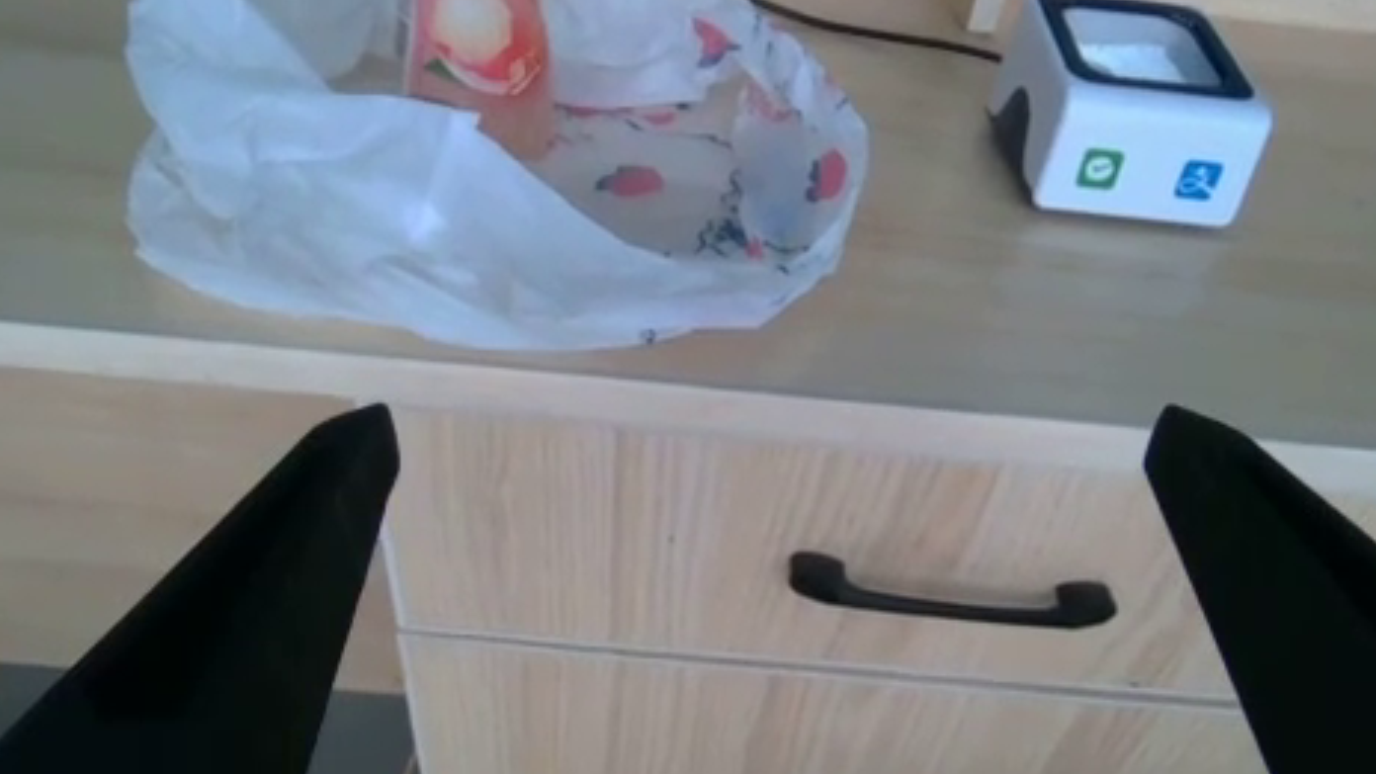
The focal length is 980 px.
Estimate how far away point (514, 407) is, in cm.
31.5
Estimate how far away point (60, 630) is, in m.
1.211
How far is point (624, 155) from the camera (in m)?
0.439
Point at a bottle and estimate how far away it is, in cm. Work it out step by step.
Pixel: (493, 66)
Opposite edges: (409, 42), (546, 40)
Apparent size = √((546 - 409)² + (42 - 40)²) = 137 px
True size ≈ 5.6 cm
Depth = focal length × true size / apparent size = 980 × 5.6 / 137 = 40.1 cm
